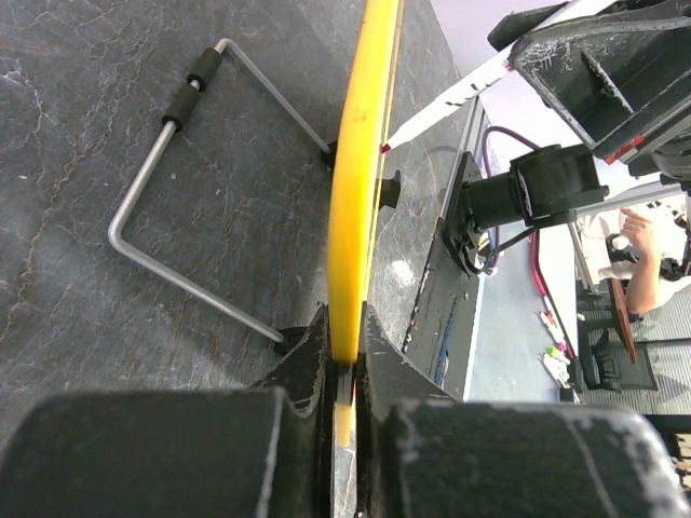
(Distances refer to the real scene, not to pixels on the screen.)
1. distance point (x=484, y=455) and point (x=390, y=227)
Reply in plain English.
Best guess: 13.9 inches.
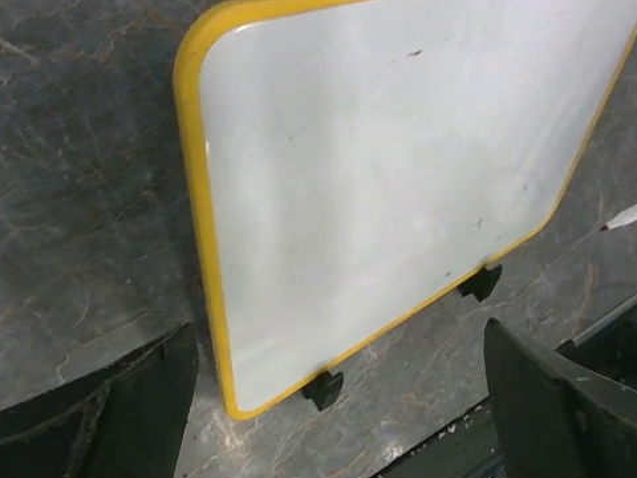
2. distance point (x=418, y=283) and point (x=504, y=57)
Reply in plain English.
Best guess: 5.5 inches.
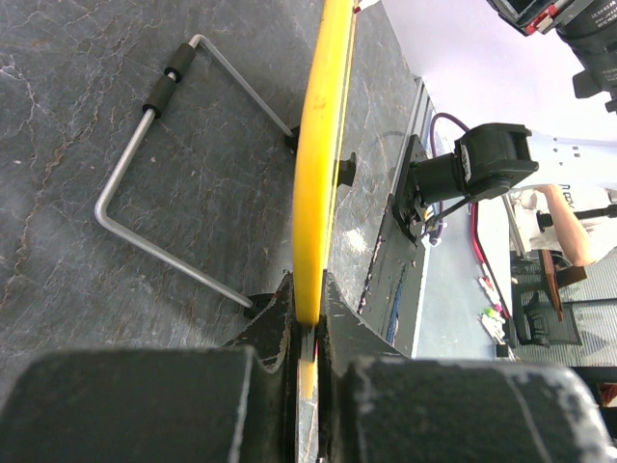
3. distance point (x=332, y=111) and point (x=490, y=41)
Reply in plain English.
Best guess: 29.7 inches.
